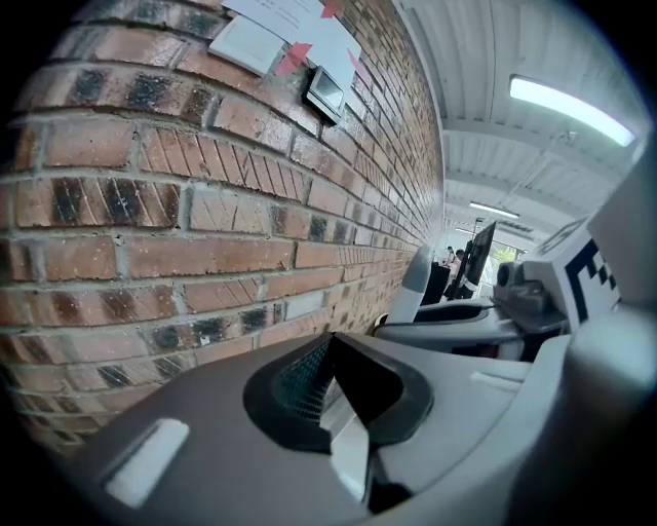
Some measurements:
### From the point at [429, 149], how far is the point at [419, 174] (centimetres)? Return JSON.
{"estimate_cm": 42.1}

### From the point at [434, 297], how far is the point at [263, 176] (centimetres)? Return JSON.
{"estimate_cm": 245.1}

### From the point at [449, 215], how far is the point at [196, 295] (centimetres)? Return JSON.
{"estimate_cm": 479.8}

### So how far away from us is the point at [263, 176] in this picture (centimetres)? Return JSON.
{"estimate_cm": 19.3}

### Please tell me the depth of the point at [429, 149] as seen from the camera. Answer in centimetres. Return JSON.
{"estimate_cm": 93.0}

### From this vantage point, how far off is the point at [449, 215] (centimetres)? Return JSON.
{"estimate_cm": 339.4}

